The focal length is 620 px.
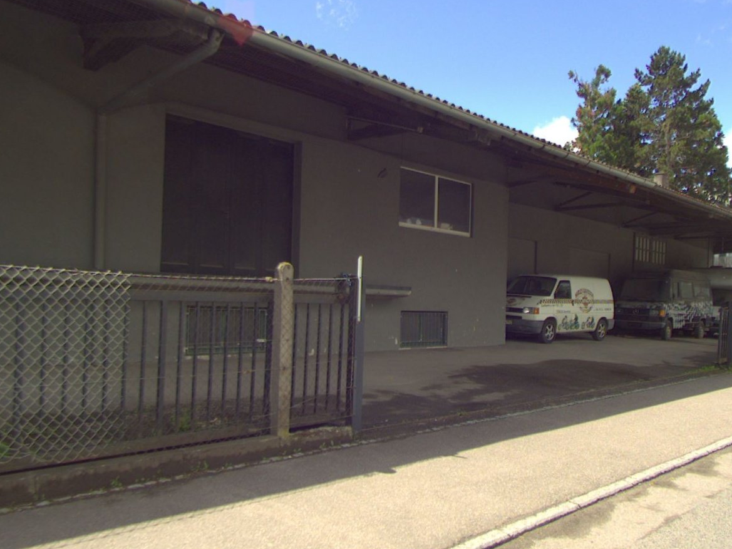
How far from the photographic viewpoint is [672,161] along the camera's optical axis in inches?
2020

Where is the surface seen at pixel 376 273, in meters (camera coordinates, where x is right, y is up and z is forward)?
(0.23, 0.01, 13.17)

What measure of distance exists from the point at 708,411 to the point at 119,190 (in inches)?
360

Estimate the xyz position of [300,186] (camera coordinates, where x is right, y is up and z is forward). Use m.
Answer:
(-1.23, 1.61, 11.96)

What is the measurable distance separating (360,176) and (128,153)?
4.70 m

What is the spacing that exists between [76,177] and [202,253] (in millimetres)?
2329

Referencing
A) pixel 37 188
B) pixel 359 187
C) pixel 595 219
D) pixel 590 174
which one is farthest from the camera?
pixel 595 219

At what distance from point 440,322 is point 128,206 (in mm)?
7661

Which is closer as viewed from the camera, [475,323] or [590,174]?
[590,174]

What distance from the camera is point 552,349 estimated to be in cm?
1453

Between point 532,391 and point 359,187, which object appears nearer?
point 532,391

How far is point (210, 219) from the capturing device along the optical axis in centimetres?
1093

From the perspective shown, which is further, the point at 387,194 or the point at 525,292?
the point at 525,292

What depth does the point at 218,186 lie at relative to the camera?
36.2 feet

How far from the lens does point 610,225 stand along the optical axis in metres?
23.0

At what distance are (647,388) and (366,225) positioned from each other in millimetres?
6185

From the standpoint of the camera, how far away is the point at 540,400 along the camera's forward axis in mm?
8442

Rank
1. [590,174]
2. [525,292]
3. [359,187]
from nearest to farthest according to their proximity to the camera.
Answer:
[359,187]
[590,174]
[525,292]

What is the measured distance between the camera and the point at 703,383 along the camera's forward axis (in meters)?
10.9

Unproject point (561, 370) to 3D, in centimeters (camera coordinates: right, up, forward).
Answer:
(361, -171, 1127)

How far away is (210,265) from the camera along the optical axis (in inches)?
429

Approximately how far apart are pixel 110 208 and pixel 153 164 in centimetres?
98

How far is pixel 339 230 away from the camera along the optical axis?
12495 millimetres
